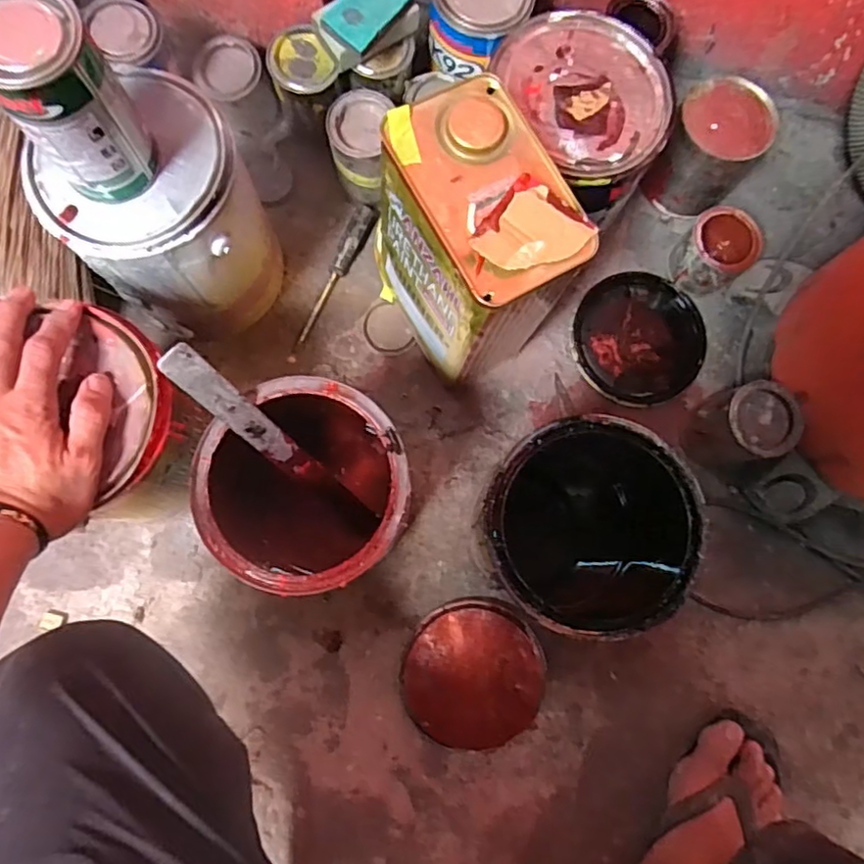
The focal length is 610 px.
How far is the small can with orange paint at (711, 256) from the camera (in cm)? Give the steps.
Edges: (678, 288), (750, 216)
Physical size ≈ 11.4 cm
Size in pixels = √((750 − 678)² + (288 − 216)²) = 102 px
Distance = focal length × physical size ÷ size in pixels = 610 × 11.4 ÷ 102 = 68.2 cm
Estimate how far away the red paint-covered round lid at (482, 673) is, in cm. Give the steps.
Edges: (472, 598), (472, 750)
Physical size ≈ 15.7 cm
Size in pixels = 750 − 598 = 152 px
Distance = focal length × physical size ÷ size in pixels = 610 × 15.7 ÷ 152 = 63.0 cm
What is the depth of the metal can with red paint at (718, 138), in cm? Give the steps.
Edges: (746, 79), (678, 218)
Physical size ≈ 17.2 cm
Size in pixels = √((746 − 678)² + (218 − 79)²) = 155 px
Distance = focal length × physical size ÷ size in pixels = 610 × 17.2 ÷ 155 = 67.7 cm
